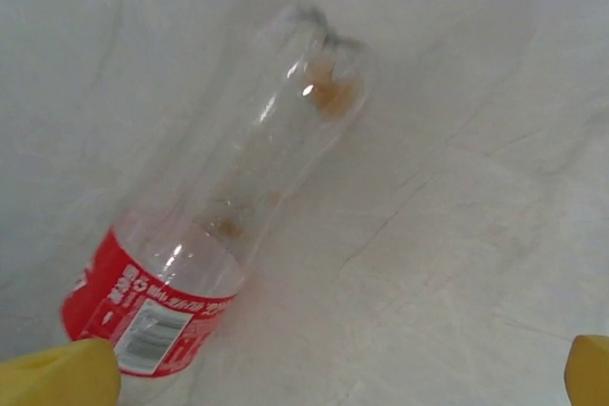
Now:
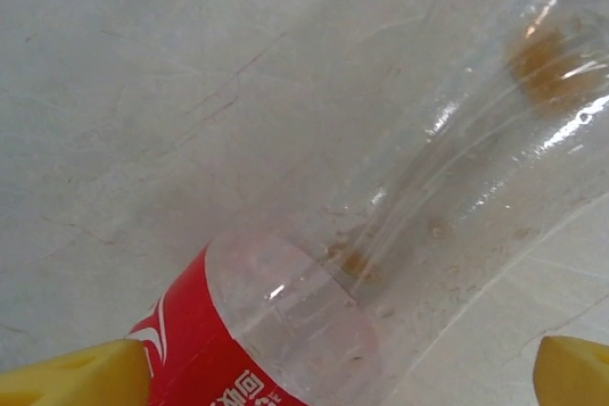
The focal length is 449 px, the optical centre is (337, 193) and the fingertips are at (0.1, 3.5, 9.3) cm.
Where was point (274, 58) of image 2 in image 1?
[179, 108]
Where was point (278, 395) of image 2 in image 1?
[146, 277]
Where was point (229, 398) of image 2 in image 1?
[121, 283]
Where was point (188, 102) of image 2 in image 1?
[127, 144]
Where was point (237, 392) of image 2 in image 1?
[124, 279]
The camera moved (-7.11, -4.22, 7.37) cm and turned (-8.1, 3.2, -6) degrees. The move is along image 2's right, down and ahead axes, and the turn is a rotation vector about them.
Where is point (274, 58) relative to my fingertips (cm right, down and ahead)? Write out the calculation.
In image 1: (179, 108)
Lens distortion: small
Corrected for the turn = (179, 108) rotated by (8.1, -3.2, 6) degrees = (157, 19)
Disparity in x = 157 − 274 = -117 px
Pixels from centre = 157 − 337 = -180 px
Depth = (focal length × move right − pixels from centre × move ahead) / disparity = (449 × (-7.11) − (-180) × 7.37) / (-117) = (-3192.39 − (-1326.6)) / (-117) = -1865.79 / (-117) = 15.9 cm
Right of the camera = (x − centre x) × depth / focal length = (274 − 337) × 15.9 / 449 = -2.2 cm
Down from the camera = (y − centre y) × depth / focal length = (58 − 193) × 15.9 / 449 = -4.8 cm
Offset = (right, down, depth) − fingertips = (-2.2, -4.8, 15.9) − (0.1, 3.5, 9.3) = (-2.3, -8.3, 6.6) cm
Between the fingers? no
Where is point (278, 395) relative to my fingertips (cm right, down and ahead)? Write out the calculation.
In image 1: (146, 277)
Lens distortion: small
Corrected for the turn = (146, 277) rotated by (8.1, -3.2, 6) degrees = (114, 192)
Disparity in y = 192 − 395 = -203 px
Pixels from centre = 192 − 193 = -1 px
Depth = (focal length × move down − pixels from centre × move ahead) / disparity = (449 × (-4.22) − (-1) × 7.37) / (-203) = (-1894.78 − (-7.37)) / (-203) = -1887.41 / (-203) = 9.3 cm
Right of the camera = (x − centre x) × depth / focal length = (278 − 337) × 9.3 / 449 = -1.2 cm
Down from the camera = (y − centre y) × depth / focal length = (395 − 193) × 9.3 / 449 = 4.2 cm
Offset = (right, down, depth) − fingertips = (-1.2, 4.2, 9.3) − (0.1, 3.5, 9.3) = (-1.3, 0.7, 0.0) cm
Between the fingers? yes
